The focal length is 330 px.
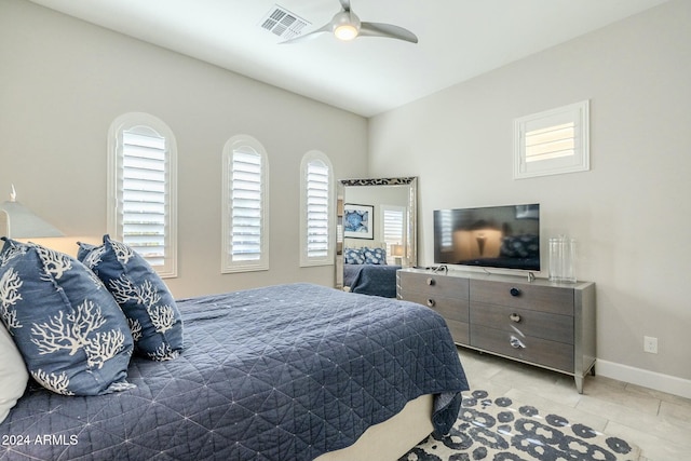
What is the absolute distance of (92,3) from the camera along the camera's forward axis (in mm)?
2533

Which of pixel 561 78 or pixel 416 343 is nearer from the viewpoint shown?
pixel 416 343

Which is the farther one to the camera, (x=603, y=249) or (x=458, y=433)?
(x=603, y=249)

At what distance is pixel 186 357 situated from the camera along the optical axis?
47.8 inches

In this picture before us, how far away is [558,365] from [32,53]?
478 centimetres

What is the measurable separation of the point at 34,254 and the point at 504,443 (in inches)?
93.2

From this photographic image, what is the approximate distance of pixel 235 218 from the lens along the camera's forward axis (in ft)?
11.8

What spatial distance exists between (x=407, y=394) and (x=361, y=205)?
10.4 ft

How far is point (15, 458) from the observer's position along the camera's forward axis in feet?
2.45

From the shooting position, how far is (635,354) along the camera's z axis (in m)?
2.65

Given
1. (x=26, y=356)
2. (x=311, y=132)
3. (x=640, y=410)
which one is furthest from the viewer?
(x=311, y=132)

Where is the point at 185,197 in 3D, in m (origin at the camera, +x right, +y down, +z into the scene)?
(-1.59, -0.33, 3.25)

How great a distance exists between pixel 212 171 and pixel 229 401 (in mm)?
2854

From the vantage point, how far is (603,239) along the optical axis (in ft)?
9.25

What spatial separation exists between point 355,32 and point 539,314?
260cm

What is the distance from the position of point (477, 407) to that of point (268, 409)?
5.86ft

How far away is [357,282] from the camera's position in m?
4.44

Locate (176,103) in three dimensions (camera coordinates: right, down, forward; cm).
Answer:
(-166, -125, 322)

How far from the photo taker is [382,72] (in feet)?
12.0

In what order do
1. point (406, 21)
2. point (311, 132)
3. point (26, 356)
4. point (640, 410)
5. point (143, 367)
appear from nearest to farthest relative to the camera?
point (26, 356) < point (143, 367) < point (640, 410) < point (406, 21) < point (311, 132)

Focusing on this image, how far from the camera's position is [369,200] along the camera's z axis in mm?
4574

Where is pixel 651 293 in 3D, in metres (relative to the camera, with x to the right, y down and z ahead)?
(2.42, 0.49, 2.58)

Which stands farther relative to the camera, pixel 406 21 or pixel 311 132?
pixel 311 132
